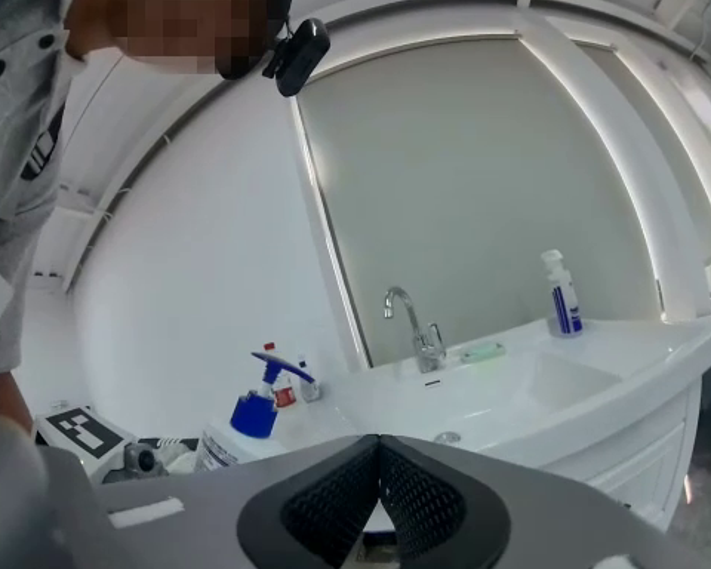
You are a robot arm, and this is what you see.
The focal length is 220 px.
Input: does the spot at pixel x=479, y=265 exceed 370mm in distance from the camera
Write 1 for yes and 0 for no.
Output: 1
Input: Give me the difference in range between the spot at pixel x=539, y=248 and the spot at pixel x=294, y=436, the first being farther.
Output: 322mm
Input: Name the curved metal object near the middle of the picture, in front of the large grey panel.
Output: A chrome tap
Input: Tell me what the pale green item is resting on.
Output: It is resting on the white sink counter, beside the base of the tap.
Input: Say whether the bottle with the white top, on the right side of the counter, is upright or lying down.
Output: It is standing upright.
Input: the depth at the bottle at x=249, y=420?
Output: 124mm
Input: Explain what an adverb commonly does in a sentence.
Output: An adverb commonly modifies a verb, an adjective or another adverb, often telling how, when or where something happens.
